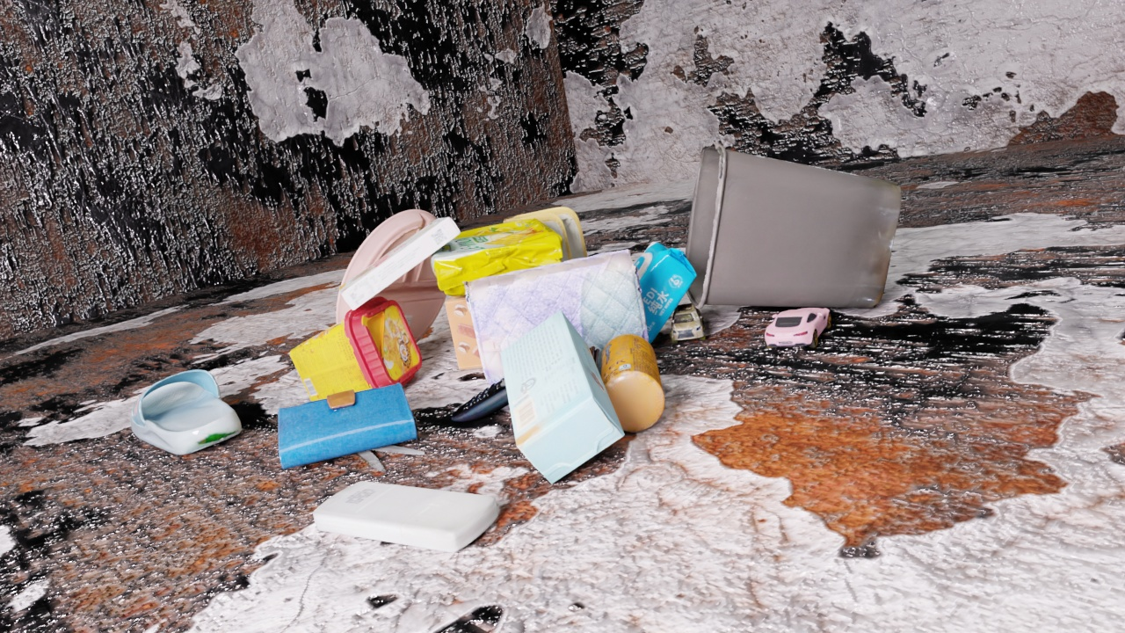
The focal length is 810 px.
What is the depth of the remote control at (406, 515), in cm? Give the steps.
Opposite edges: (319, 505), (491, 525)
Real size across the line of sight ≈ 13.3 cm
Size in pixels = √((491 − 319)² + (525 − 505)²) = 173 px
Depth = focal length × real size ÷ size in pixels = 810 × 13.3 ÷ 173 = 62.3 cm
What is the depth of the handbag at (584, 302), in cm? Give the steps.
Opposite edges: (474, 333), (641, 294)
Real size across the line of sight ≈ 19.4 cm
Size in pixels = √((641 − 474)² + (333 − 294)²) = 171 px
Depth = focal length × real size ÷ size in pixels = 810 × 19.4 ÷ 171 = 91.9 cm
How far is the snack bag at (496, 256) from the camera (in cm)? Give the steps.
Opposite edges: (435, 276), (558, 233)
Real size across the line of sight ≈ 16.8 cm
Size in pixels = √((558 − 435)² + (276 − 233)²) = 130 px
Depth = focal length × real size ÷ size in pixels = 810 × 16.8 ÷ 130 = 104.7 cm
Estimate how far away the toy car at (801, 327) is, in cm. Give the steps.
Opposite edges: (767, 326), (826, 327)
Real size across the line of sight ≈ 6.7 cm
Size in pixels = √((826 − 767)² + (327 − 326)²) = 59 px
Depth = focal length × real size ÷ size in pixels = 810 × 6.7 ÷ 59 = 92.0 cm
